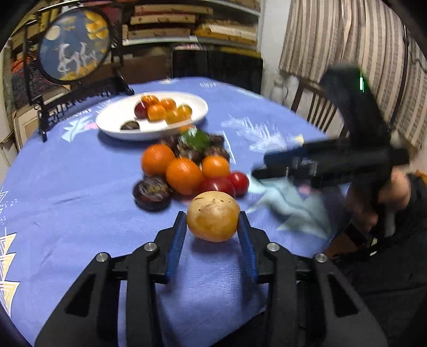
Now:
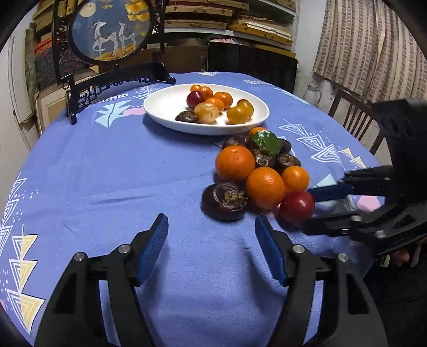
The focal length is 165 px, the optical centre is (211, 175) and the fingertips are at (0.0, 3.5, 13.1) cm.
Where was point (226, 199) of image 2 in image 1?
[150, 191]
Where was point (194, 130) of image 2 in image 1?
[132, 137]
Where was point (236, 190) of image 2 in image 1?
[160, 183]
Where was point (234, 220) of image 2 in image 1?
[160, 208]
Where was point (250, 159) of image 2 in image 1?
[169, 155]
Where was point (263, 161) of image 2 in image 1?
[186, 155]
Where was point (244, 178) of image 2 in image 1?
[164, 171]
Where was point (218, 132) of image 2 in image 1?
[155, 136]
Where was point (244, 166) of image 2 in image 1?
[163, 161]
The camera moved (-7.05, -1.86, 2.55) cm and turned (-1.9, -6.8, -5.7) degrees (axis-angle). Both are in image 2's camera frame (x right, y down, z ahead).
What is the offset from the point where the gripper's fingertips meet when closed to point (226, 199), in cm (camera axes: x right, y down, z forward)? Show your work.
Same point in image 1: (150, 191)
Lens distortion: too large to triangulate
Depth ~ 15.3 cm
Right of the camera = (x - centre x) * depth / focal length = (226 - 211) * 15.3 / 165 = 1.4 cm
Down from the camera = (y - centre y) * depth / focal length = (199 - 175) * 15.3 / 165 = 2.2 cm
Offset = (right, down, depth) - fingertips = (1.4, 2.2, 15.3) - (0.0, 3.5, 13.1) = (1.4, -1.3, 2.2) cm
Is that point where the fingertips would close? no
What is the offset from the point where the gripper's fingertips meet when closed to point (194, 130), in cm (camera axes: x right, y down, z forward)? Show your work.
Same point in image 1: (132, 137)
Lens distortion: too large to triangulate
Depth ~ 23.4 cm
Right of the camera ~ -2.5 cm
Down from the camera ~ -6.6 cm
Offset = (right, down, depth) - fingertips = (-2.5, -6.6, 23.4) - (0.0, 3.5, 13.1) = (-2.5, -10.1, 10.3) cm
Is that point where the fingertips would close? no
